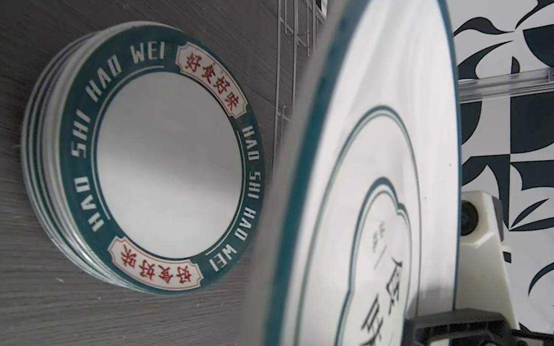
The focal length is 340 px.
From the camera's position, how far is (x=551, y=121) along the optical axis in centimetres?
67.7

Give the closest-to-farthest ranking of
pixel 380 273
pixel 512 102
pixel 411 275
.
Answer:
pixel 380 273
pixel 411 275
pixel 512 102

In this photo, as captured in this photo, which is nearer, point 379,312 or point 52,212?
point 379,312

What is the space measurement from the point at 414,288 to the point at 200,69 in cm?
23.6

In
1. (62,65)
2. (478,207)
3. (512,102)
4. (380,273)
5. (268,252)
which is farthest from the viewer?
(512,102)

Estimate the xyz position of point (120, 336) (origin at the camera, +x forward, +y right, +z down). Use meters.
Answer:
(0.273, -0.120, 0.120)

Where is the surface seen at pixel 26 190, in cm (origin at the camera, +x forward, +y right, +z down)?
(23.5, -15.3, 1.1)

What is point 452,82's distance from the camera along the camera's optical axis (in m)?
0.14

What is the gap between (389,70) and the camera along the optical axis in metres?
0.09

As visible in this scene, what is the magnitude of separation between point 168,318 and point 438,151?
27.1 centimetres

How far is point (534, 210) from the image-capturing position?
0.65 m

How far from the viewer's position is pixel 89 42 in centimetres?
22.4

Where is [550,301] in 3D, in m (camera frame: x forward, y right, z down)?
(0.595, 0.544, 0.237)

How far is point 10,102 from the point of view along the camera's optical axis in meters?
0.23

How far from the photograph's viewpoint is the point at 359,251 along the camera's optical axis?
8.4 centimetres

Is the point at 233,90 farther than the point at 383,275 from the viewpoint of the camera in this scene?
Yes

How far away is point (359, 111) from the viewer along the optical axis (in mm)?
77

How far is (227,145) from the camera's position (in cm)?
33.0

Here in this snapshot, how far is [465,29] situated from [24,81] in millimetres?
677

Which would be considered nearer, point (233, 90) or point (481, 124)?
point (233, 90)

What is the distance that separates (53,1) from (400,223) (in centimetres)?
26.5

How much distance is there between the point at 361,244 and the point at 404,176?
39 millimetres

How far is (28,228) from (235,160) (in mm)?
161
